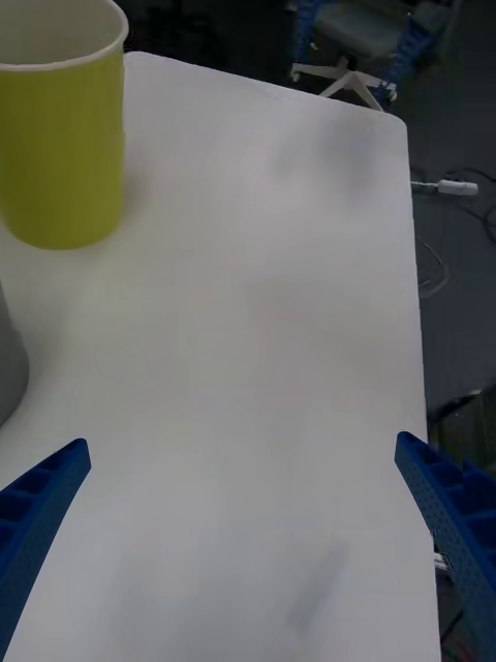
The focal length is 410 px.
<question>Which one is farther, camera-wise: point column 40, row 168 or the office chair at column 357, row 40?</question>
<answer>office chair at column 357, row 40</answer>
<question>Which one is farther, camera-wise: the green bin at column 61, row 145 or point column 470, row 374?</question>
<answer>point column 470, row 374</answer>
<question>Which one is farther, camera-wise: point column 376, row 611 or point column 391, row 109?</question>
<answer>point column 391, row 109</answer>
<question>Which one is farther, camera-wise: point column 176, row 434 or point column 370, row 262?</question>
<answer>point column 370, row 262</answer>
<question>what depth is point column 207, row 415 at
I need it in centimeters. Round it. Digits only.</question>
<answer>43</answer>
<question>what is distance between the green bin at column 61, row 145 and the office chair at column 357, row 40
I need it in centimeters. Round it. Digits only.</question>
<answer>219</answer>
